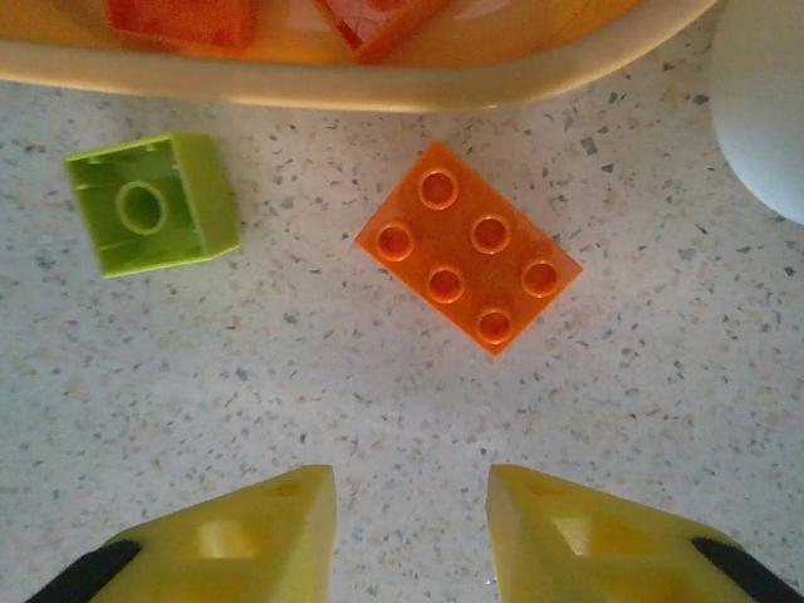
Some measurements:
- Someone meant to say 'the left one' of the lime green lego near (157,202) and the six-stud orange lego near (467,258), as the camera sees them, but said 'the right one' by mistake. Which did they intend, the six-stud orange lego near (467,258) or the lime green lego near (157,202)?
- the lime green lego
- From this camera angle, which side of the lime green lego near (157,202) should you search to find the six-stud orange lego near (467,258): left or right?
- right
